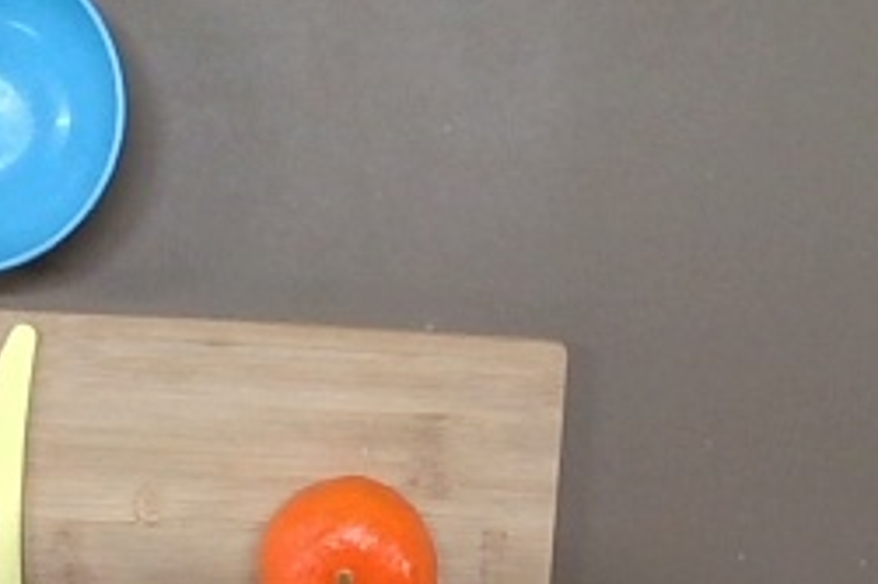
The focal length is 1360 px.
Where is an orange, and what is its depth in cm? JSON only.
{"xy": [351, 561], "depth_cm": 54.2}
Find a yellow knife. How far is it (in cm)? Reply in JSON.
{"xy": [1, 435], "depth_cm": 59.1}
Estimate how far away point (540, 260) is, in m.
0.599
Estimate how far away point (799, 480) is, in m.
0.609
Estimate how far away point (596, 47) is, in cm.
58.9
